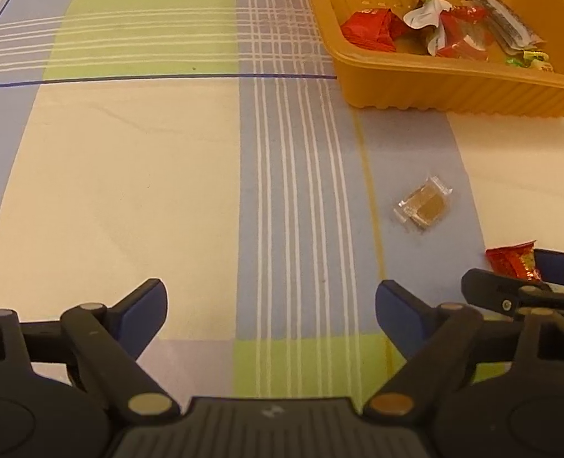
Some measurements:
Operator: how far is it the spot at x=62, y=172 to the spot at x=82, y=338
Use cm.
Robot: Approximately 18.0 centimeters.
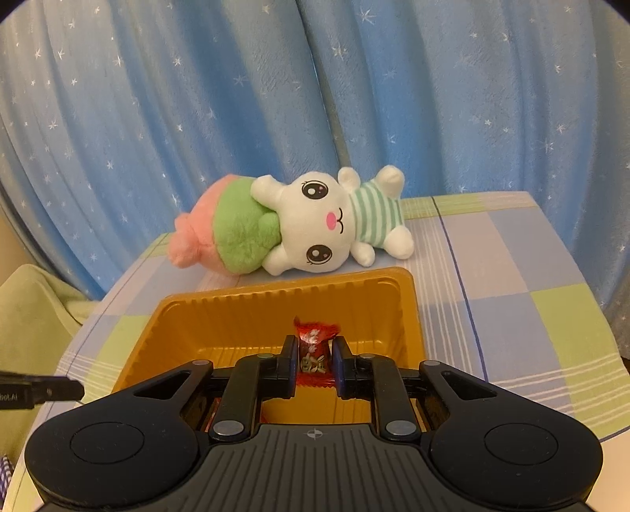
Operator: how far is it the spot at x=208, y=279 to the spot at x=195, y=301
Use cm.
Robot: Approximately 14.9 centimeters.
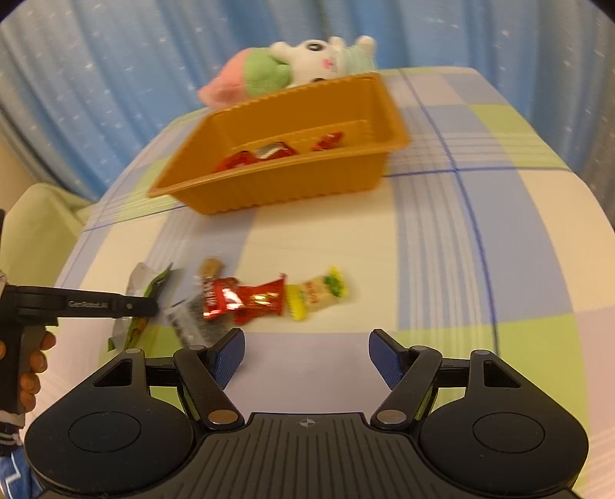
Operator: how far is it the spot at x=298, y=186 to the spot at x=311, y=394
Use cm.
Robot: Approximately 19.2 centimeters.
